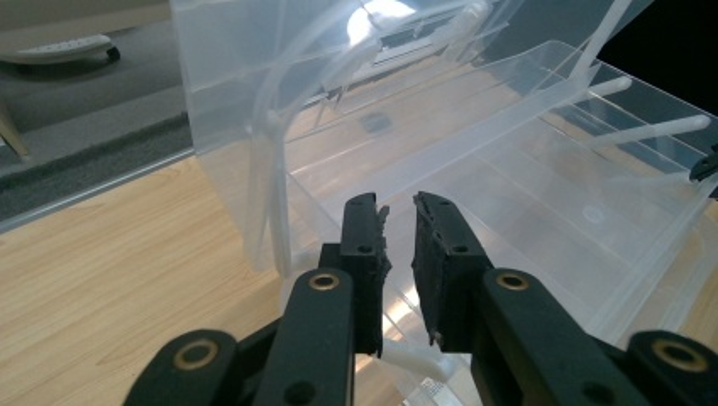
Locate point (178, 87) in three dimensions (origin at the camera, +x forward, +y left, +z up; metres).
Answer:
(1.454, 0.718, 0.463)

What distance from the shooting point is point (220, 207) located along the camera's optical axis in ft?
1.297

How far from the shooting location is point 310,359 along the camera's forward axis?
54mm

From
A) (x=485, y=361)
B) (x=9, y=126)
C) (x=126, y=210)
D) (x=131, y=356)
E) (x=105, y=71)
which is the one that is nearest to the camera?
(x=485, y=361)

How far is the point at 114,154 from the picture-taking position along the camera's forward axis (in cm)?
123.3

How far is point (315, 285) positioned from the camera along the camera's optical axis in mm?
72

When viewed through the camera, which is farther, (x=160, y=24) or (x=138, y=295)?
(x=160, y=24)

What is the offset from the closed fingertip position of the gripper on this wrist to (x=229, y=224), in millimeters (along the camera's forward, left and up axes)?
(269, 145, -14)

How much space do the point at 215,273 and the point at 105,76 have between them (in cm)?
153.5

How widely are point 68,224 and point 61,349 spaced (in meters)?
0.134

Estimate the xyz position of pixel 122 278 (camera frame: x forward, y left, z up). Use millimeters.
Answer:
(333, 216, -68)

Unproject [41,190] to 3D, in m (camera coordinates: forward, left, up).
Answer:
(1.113, 0.971, 0.040)

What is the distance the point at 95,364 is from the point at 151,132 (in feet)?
4.002

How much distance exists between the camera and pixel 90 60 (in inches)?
60.26

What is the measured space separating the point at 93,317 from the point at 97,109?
1.329 metres

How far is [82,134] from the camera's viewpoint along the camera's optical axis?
4.066 ft

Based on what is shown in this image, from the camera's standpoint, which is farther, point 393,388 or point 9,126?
point 9,126

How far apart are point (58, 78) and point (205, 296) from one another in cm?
162.1

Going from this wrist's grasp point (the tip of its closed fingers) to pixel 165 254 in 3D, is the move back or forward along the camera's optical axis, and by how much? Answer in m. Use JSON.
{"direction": "forward", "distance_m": 0.238}

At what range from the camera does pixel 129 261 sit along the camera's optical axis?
13.55 inches

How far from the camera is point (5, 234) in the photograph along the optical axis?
352mm

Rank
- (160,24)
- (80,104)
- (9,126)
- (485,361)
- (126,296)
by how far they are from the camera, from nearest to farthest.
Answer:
1. (485,361)
2. (126,296)
3. (9,126)
4. (80,104)
5. (160,24)

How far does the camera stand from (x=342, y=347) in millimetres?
56

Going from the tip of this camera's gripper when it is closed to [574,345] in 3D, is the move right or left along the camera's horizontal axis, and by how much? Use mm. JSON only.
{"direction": "right", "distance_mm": 23}

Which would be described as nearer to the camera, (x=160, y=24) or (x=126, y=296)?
(x=126, y=296)

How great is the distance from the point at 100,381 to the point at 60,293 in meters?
0.096

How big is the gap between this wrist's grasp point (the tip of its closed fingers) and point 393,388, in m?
0.227
